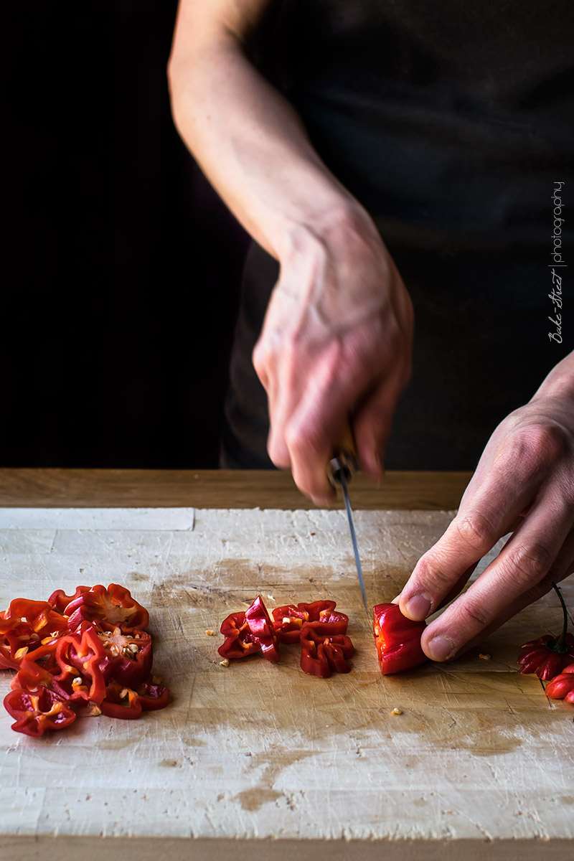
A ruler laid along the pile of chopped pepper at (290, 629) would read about 0.07 m.
